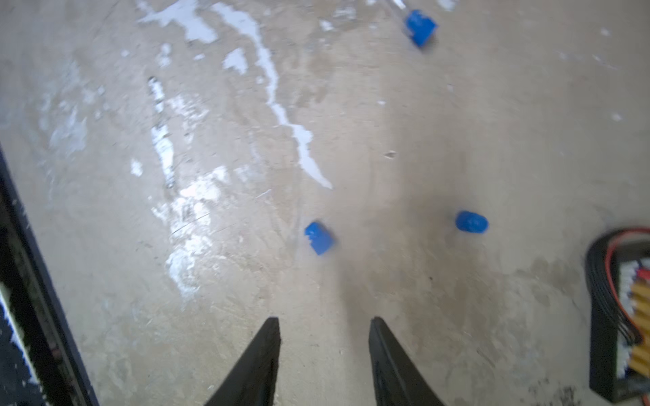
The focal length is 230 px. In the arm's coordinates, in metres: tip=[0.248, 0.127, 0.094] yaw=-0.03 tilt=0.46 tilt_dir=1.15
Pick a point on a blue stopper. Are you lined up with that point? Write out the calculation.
Blue stopper: at (321, 240)
Going straight down, the gripper lands at: (305, 267)
Error right in the picture ≈ 0.011 m
Error up in the picture ≈ 0.021 m
Picture right, in the arm's axes = (cos(yaw), sin(yaw)) = (cos(-0.03), sin(-0.03)) = (1.000, -0.030)
Picture up, in the arm's axes = (-sin(yaw), cos(yaw)) = (0.030, 1.000)
Move = error right × picture right + error up × picture up = 0.011 × (1.000, -0.030) + 0.021 × (0.030, 1.000) = (0.012, 0.021) m
New position = tip + move = (0.248, 0.127) + (0.012, 0.021) = (0.260, 0.148) m
Length of the move = √(0.012² + 0.021²) = 0.024 m
Lined up (within 0.02 m)? 0.024 ≥ 0.02, so no
